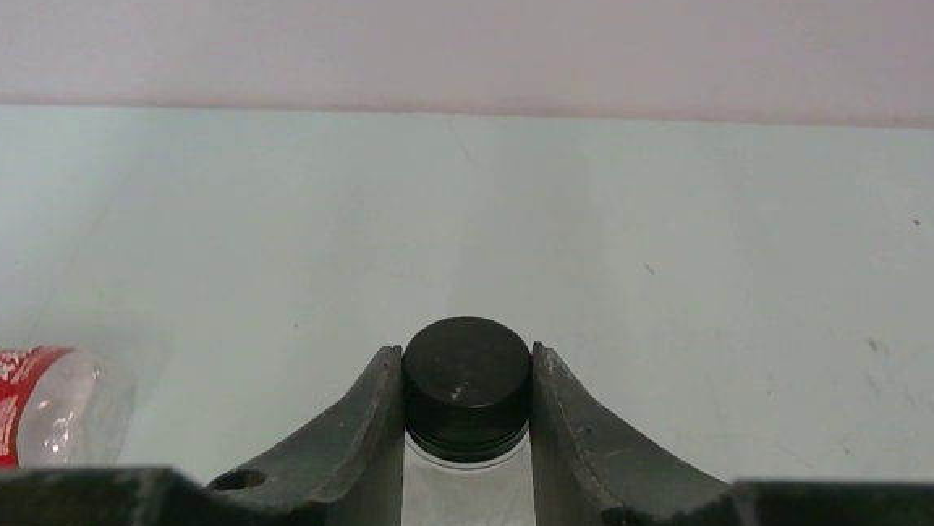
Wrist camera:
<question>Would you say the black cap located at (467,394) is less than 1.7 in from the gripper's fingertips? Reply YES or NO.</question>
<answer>YES</answer>
